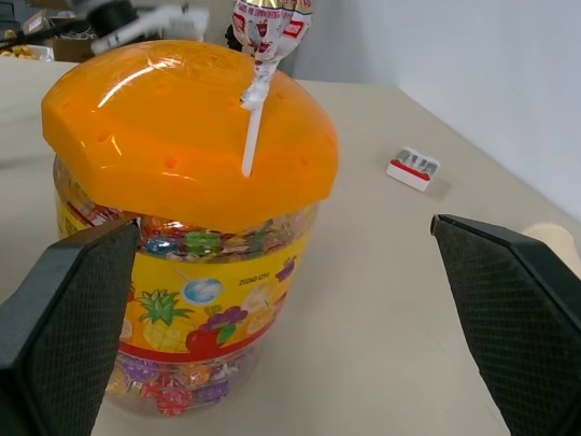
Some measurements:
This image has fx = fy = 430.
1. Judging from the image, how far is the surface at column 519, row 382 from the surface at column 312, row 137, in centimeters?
About 12.5cm.
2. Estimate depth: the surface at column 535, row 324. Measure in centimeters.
6.9cm or so.
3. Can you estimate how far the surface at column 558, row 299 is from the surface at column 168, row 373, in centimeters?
Around 20.0cm, point to point.
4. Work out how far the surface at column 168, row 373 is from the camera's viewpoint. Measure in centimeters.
About 22.1cm from the camera.
